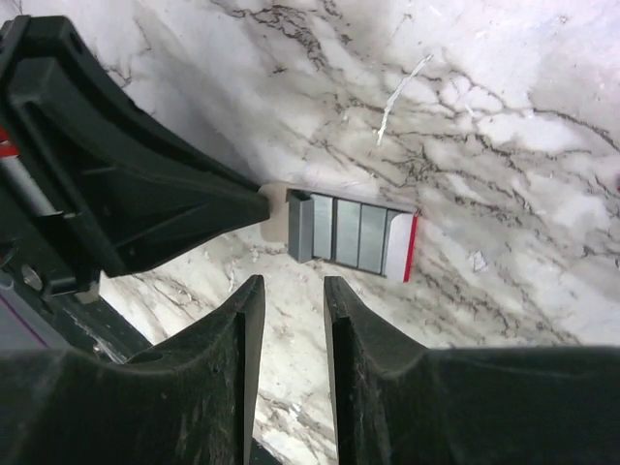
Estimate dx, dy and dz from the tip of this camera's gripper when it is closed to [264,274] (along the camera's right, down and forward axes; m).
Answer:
(-0.023, 0.008, 0.097)

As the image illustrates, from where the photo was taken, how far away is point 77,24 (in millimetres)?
227

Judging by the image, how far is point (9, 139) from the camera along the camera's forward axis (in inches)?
4.66

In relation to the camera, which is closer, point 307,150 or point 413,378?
point 413,378

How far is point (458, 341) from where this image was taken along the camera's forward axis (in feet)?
0.661

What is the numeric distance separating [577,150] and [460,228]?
0.054 metres

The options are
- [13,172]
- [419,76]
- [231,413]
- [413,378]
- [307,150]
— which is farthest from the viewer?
[307,150]

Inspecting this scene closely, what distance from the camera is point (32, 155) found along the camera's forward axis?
0.410 feet

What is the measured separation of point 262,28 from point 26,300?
448mm

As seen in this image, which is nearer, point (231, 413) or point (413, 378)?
point (413, 378)

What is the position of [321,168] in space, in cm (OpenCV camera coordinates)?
(0.5, -3.4, 19.4)

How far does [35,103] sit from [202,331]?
0.091m

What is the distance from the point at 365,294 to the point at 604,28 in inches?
5.97

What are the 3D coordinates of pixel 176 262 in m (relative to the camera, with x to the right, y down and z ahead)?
(-0.101, 0.021, 0.283)

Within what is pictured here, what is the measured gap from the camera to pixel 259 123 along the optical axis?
199 millimetres

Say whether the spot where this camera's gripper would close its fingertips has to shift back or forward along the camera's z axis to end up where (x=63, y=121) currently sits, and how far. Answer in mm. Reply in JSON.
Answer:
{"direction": "back", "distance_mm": 27}

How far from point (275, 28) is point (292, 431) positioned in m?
0.292

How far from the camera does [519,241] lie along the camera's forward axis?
16.6cm

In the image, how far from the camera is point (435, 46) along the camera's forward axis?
0.148 metres

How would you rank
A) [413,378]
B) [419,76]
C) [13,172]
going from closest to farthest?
[413,378] → [13,172] → [419,76]

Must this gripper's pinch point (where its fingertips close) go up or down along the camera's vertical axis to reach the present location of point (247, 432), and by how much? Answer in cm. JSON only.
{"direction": "down", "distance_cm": 3.6}

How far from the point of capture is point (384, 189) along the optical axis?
0.184 m

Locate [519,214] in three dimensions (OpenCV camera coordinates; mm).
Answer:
(88, -8, 161)

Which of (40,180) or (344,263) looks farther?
(344,263)

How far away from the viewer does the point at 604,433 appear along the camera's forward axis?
3.0cm

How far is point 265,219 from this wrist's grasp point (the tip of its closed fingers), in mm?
69

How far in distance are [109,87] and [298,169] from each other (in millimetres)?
93
